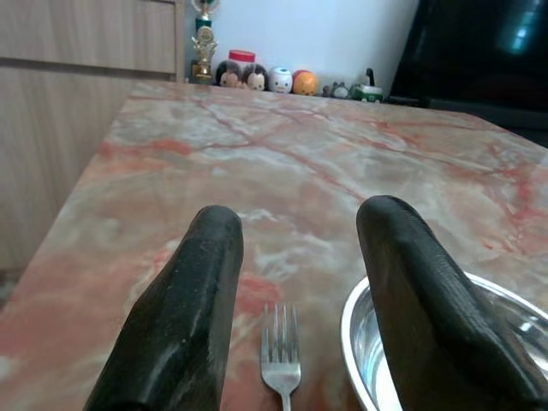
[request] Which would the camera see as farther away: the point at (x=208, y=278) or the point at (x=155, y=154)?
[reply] the point at (x=155, y=154)
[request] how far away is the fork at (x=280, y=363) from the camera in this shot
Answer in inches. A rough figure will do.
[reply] 8 inches
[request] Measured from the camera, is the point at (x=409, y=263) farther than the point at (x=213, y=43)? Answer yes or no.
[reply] no
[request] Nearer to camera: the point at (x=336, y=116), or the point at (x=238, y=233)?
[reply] the point at (x=238, y=233)
